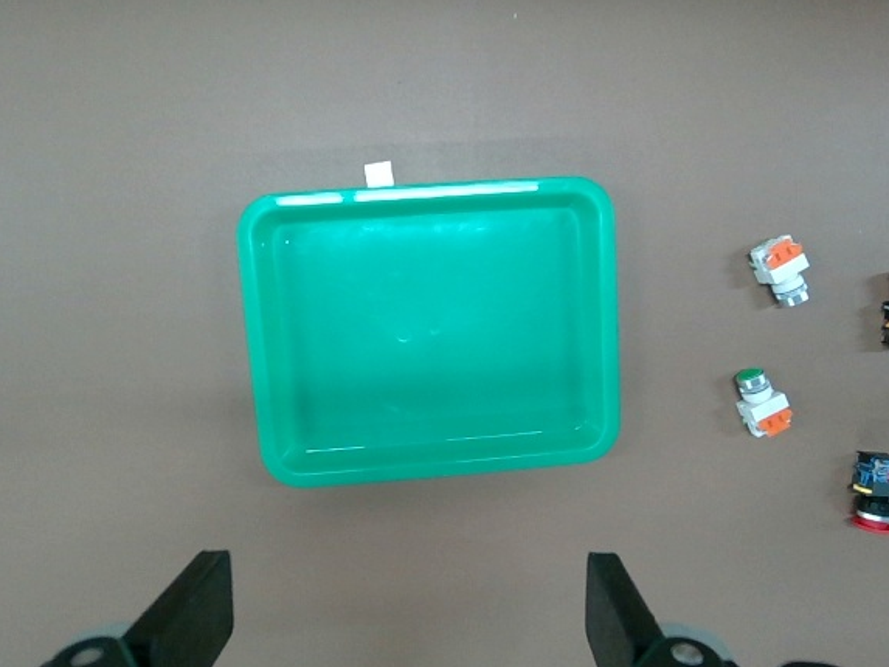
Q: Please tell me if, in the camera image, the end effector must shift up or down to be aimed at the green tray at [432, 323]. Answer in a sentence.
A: For the jaws to point directly at the green tray, the camera frame direction is up.
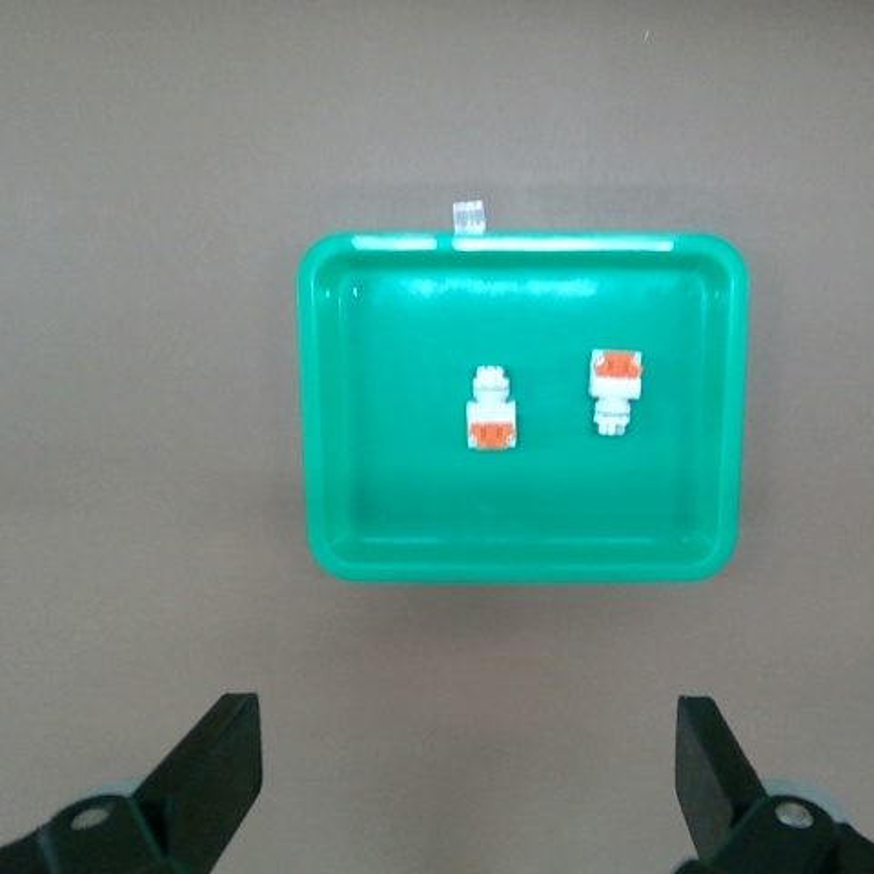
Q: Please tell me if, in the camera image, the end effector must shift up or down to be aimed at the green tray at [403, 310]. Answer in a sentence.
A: For the jaws to point directly at the green tray, the camera frame direction is up.
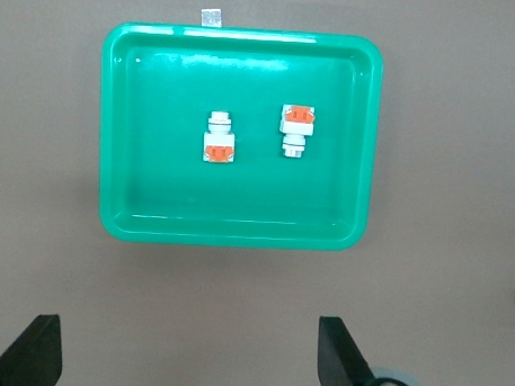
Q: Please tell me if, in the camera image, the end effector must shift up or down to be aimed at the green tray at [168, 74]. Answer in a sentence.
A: For the jaws to point directly at the green tray, the camera frame direction is up.
